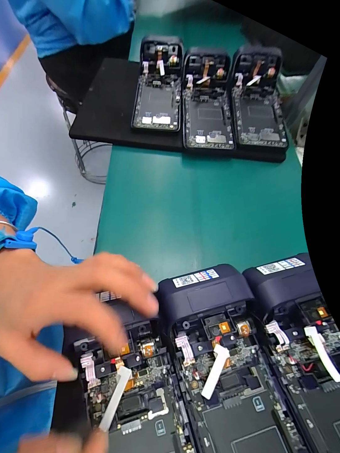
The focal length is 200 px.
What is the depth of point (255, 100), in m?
0.308
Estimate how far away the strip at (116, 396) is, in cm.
15.7
